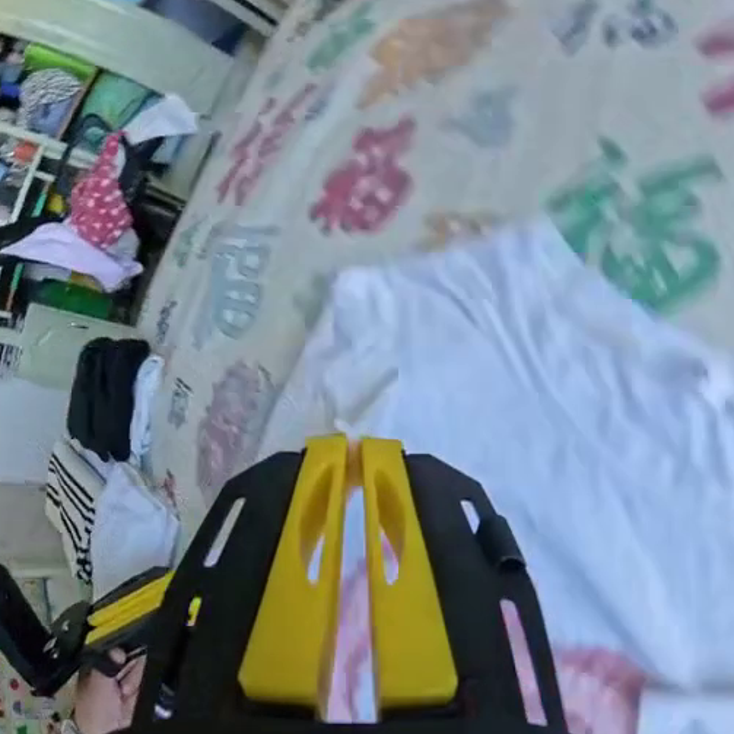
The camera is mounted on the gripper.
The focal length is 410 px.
Please tell me the depth of pixel (578,168) as seen from the camera. Use centimetres. Just the number.
23.1
What is the direct line distance between pixel (636,365) and pixel (711,534) in centimetres? Just the number.
8.7
Is pixel (711,534) less than 30 centimetres from the camera?
Yes.
between pixel (636,365) and pixel (671,474) which is further from camera
pixel (636,365)
depth from camera for pixel (641,645)
Use centimetres. Just the number.
13.7
How far away does pixel (537,445) sit from the point where this was shot in centimetres? Just the number.
20.3
